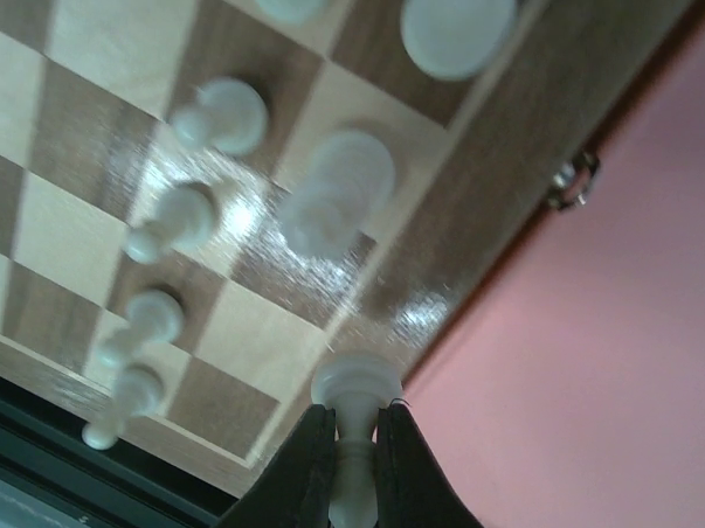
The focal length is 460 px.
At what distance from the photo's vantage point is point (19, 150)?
118 mm

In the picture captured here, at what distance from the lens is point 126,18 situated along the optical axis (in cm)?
10.0

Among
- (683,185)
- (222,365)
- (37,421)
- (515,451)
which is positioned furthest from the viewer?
(37,421)

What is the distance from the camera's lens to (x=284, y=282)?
0.398ft

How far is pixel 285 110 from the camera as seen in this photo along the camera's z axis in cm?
10.3

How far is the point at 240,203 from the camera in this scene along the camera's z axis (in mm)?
114

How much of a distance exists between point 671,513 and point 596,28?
163 millimetres

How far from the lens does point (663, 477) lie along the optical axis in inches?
5.98

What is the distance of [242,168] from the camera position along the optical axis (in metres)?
0.110

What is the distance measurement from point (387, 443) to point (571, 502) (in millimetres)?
132

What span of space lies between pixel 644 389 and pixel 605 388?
0.011m

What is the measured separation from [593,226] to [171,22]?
0.114 metres

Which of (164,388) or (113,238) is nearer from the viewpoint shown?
(113,238)

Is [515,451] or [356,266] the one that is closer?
[356,266]

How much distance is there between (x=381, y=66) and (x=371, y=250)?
42 millimetres

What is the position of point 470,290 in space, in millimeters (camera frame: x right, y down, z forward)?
(29, 7, 114)

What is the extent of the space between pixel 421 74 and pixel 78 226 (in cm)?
9.9

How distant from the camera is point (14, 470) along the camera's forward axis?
22.7cm

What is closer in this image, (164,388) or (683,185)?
(683,185)

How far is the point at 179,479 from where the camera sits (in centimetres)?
21.0

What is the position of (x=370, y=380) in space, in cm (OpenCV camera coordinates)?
(0.4, 2.5, 9.7)

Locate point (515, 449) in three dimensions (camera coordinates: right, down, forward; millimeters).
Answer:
(57, 65, 158)

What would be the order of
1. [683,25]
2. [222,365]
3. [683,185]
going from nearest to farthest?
[683,25]
[683,185]
[222,365]
